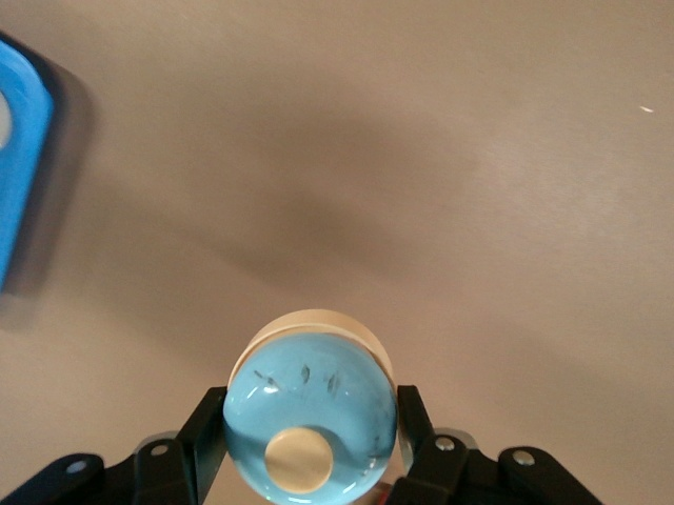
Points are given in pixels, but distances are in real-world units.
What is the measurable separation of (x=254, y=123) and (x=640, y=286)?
0.976 feet

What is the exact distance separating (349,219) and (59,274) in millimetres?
276

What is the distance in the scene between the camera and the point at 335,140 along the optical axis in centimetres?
29.4

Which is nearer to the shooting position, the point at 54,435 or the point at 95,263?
the point at 95,263

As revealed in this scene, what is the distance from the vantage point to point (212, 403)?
140mm

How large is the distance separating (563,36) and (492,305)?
184mm

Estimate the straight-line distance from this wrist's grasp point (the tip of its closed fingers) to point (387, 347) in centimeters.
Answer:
17.1

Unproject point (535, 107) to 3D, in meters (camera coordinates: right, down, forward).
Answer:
(0.128, -0.096, 0.265)

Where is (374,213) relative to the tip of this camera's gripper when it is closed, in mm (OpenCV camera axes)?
(36, -90, 138)

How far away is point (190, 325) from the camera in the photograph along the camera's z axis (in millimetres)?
357

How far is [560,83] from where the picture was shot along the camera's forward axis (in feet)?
0.848

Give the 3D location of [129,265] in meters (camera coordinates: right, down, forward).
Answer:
(-0.184, 0.010, 0.355)

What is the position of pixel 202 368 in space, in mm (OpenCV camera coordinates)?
(-124, 104, 367)

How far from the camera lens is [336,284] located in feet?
1.054

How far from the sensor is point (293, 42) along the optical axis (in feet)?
0.928

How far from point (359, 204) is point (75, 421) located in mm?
371

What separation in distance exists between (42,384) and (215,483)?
7.99 inches

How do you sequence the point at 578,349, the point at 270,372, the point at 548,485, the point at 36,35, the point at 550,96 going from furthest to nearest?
the point at 36,35 > the point at 578,349 > the point at 550,96 > the point at 270,372 > the point at 548,485

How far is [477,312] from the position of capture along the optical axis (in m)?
0.306

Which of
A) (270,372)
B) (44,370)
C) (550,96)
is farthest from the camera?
(44,370)

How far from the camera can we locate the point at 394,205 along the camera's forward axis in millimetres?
298

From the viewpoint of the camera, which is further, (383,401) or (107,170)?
(107,170)

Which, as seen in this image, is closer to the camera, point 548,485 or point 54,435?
point 548,485

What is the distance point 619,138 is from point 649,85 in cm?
3.3

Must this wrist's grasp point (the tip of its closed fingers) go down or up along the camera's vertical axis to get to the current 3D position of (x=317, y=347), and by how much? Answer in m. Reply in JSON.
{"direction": "up", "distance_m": 0.031}

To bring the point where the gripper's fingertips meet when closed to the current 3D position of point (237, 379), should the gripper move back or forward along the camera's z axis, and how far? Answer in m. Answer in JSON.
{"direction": "back", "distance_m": 0.034}

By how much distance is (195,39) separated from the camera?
11.61 inches
